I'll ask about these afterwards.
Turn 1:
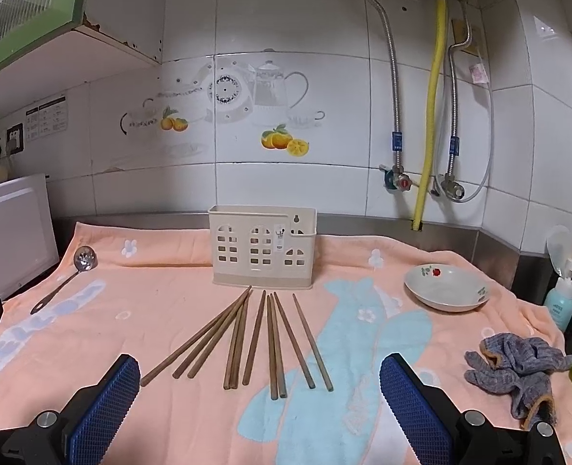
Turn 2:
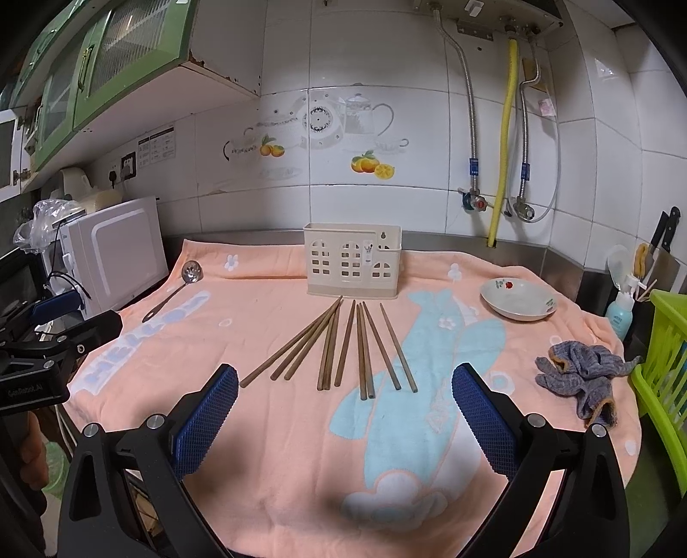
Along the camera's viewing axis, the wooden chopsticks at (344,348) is 39.2 cm out.
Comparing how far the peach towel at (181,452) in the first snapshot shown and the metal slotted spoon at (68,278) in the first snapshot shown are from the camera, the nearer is the peach towel.
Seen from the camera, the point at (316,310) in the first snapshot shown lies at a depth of 47.8 cm.
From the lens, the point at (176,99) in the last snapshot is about 37.0 cm away.
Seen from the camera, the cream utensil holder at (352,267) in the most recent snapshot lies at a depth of 51.8 cm.
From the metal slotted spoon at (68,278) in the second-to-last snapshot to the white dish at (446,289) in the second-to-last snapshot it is 82.6 cm.
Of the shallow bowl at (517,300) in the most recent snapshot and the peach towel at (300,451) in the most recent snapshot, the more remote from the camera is the shallow bowl.
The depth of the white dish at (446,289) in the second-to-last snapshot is 54.0 cm.
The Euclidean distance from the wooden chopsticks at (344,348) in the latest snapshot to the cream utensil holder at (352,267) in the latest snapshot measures 18.5 cm.
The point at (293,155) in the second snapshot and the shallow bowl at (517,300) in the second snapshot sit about 61.7 cm from each other.
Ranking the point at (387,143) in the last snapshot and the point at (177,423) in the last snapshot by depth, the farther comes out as the point at (387,143) in the last snapshot.
